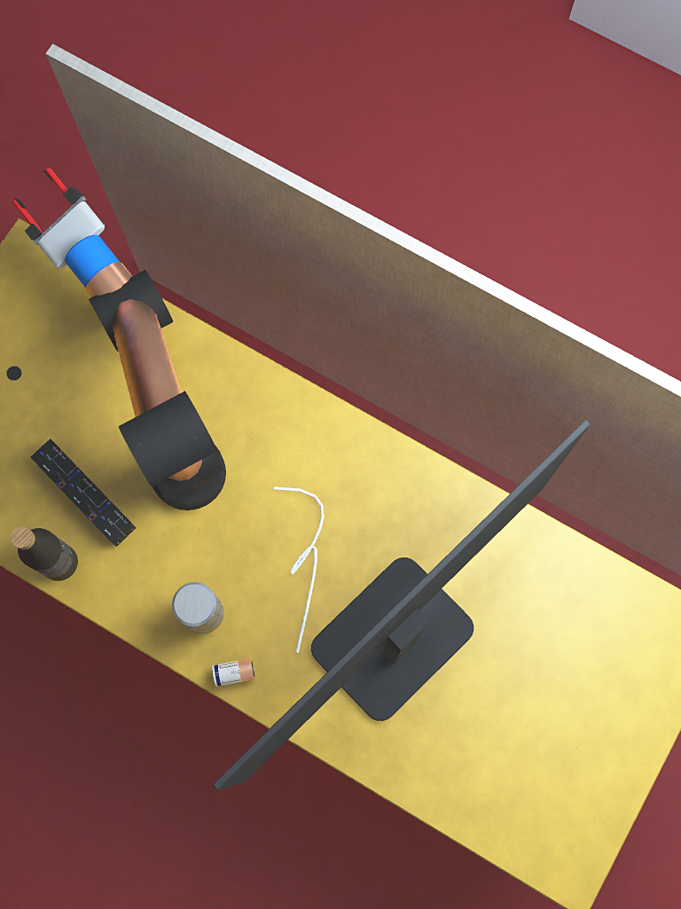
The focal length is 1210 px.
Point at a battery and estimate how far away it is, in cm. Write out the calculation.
Location: (233, 672)
Edge pixels: (213, 676), (254, 668)
Apparent size = sqrt((254 - 213)**2 + (676 - 668)**2) = 42 px
Actual size ~ 6.4 cm
Depth = focal length * actual size / apparent size = 1210 * 6.4 / 42 = 184.4 cm
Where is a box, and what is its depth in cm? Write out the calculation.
Location: (83, 493)
Edge pixels: (40, 447), (126, 537)
Apparent size = sqrt((126 - 40)**2 + (537 - 447)**2) = 124 px
Actual size ~ 20.3 cm
Depth = focal length * actual size / apparent size = 1210 * 20.3 / 124 = 198.1 cm
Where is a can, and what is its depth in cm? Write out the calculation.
Location: (198, 607)
Edge pixels: (182, 623), (213, 593)
Apparent size = sqrt((213 - 182)**2 + (623 - 593)**2) = 43 px
Actual size ~ 6.3 cm
Depth = focal length * actual size / apparent size = 1210 * 6.3 / 43 = 177.3 cm
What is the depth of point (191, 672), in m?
1.894
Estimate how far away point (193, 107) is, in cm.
287.3
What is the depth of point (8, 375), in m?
2.009
